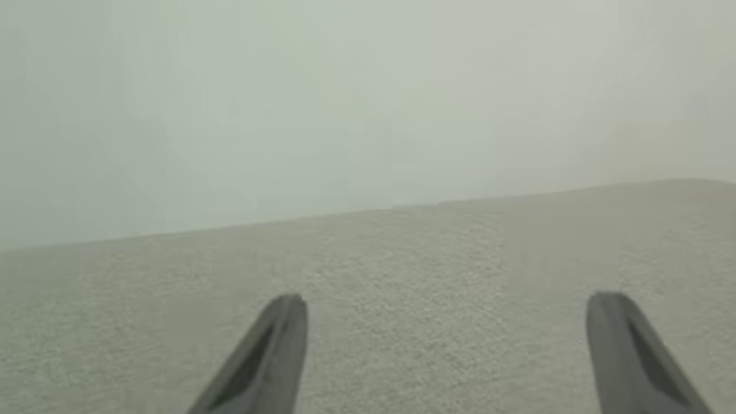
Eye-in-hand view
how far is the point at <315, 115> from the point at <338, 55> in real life 4.7 cm
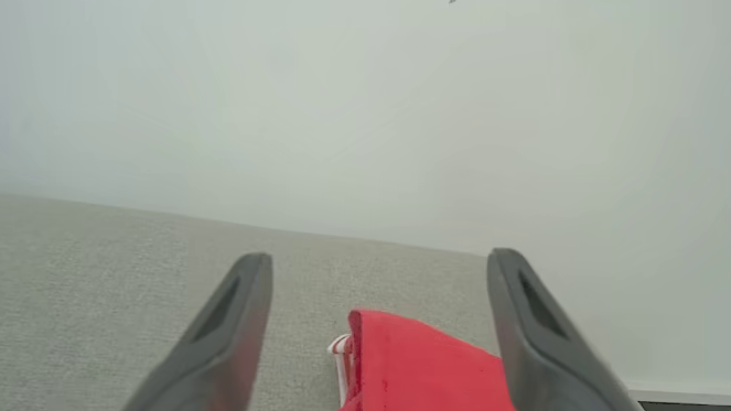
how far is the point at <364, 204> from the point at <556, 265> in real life 25.7 cm
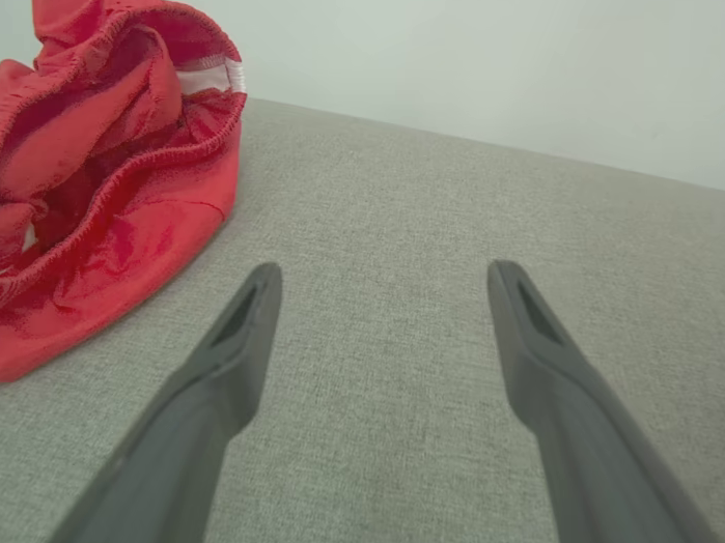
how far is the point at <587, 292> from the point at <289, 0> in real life 48.3 cm
